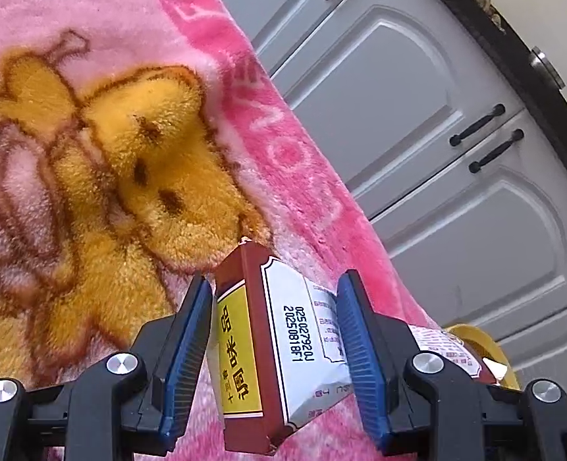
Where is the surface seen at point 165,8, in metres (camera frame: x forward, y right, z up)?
(0.292, -0.099, 0.184)

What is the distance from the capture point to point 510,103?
0.623 meters

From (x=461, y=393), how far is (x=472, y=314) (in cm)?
84.5

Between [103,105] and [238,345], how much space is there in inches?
6.62

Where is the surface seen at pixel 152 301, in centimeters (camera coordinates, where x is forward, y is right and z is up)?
(17.8, -6.0, -3.4)

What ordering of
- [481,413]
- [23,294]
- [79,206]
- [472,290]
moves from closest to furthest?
[481,413] → [23,294] → [79,206] → [472,290]

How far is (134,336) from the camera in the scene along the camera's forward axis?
0.164 m

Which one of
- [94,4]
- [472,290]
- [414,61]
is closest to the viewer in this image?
[94,4]

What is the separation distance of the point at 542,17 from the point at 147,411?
4.379ft

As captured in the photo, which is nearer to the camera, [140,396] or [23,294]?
[140,396]

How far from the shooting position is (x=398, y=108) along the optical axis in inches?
29.55

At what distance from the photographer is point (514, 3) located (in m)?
0.938

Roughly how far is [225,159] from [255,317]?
170 mm

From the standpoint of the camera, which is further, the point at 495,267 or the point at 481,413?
the point at 495,267

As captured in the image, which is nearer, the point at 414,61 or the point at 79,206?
the point at 79,206

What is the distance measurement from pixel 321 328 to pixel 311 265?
153mm

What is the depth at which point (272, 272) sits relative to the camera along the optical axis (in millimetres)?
114

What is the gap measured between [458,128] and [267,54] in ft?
1.499

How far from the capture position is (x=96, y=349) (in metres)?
0.150

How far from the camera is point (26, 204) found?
154 millimetres

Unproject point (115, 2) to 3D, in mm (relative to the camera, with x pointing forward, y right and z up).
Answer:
(254, -128, 171)

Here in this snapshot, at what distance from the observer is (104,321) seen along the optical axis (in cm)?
15.8

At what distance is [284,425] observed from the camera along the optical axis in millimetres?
94
